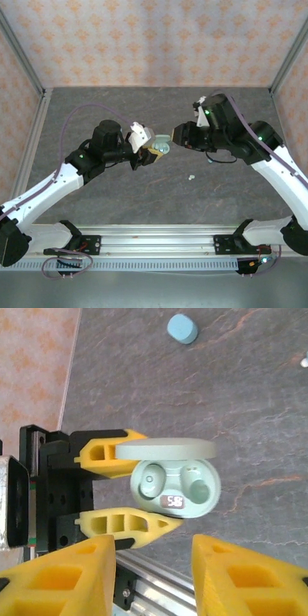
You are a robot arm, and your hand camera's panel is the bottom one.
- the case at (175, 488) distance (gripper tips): 8.6 cm
